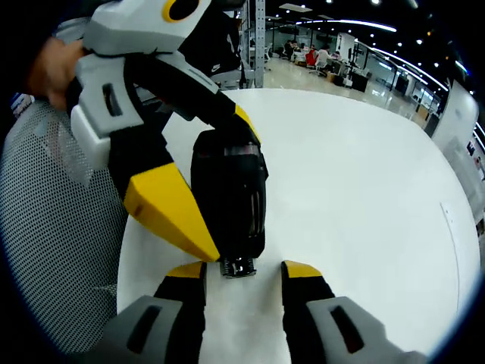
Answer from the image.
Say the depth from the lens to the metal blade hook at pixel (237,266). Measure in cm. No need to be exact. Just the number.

11

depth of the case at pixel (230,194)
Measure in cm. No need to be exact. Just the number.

9

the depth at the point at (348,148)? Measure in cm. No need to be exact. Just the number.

23

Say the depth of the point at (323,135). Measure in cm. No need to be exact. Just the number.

24

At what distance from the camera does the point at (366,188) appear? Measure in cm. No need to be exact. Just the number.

17

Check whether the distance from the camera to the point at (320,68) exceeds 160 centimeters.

yes

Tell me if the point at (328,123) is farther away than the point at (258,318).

yes

